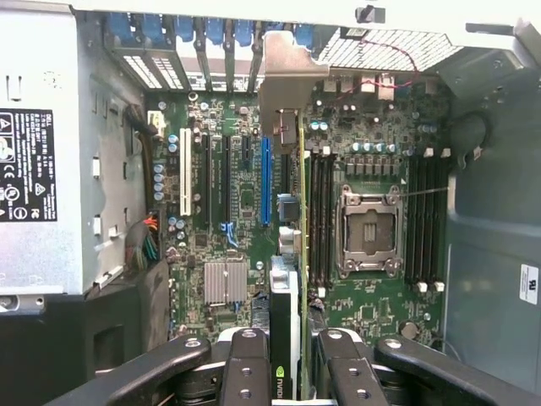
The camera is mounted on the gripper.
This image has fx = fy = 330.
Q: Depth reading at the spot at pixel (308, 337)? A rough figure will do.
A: 0.12 m
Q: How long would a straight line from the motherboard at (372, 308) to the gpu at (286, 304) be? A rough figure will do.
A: 0.29 m
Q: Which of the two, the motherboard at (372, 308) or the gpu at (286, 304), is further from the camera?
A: the motherboard
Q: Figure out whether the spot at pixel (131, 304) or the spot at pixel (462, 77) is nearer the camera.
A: the spot at pixel (131, 304)
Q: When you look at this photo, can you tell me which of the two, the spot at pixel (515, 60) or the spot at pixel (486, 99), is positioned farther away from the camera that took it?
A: the spot at pixel (486, 99)
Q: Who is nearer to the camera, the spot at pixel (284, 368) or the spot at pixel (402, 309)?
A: the spot at pixel (284, 368)
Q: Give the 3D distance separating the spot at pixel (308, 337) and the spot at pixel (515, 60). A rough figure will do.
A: 0.25 m
